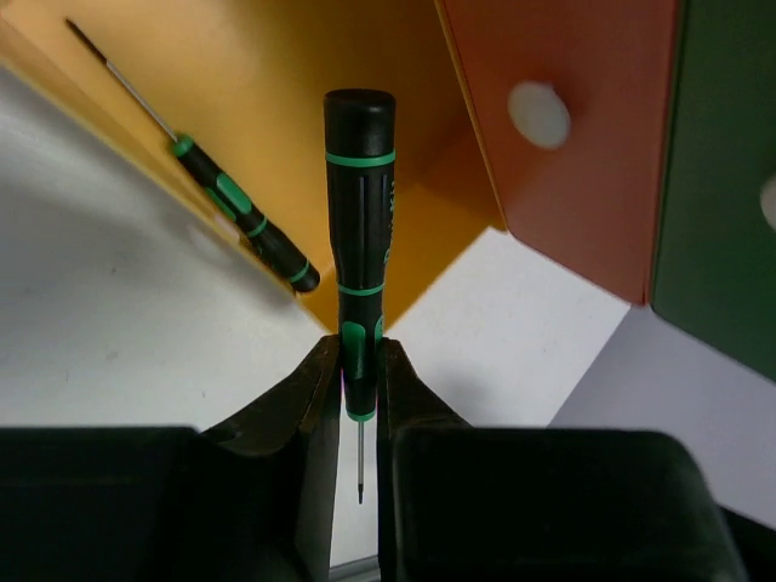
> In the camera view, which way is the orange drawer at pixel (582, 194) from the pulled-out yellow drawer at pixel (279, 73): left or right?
Right
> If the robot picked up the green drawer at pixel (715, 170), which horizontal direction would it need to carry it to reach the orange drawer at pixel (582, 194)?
Left
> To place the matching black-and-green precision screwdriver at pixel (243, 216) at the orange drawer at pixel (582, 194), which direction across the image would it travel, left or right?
Right
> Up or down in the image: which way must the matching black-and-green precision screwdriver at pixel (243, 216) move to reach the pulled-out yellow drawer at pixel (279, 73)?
Up
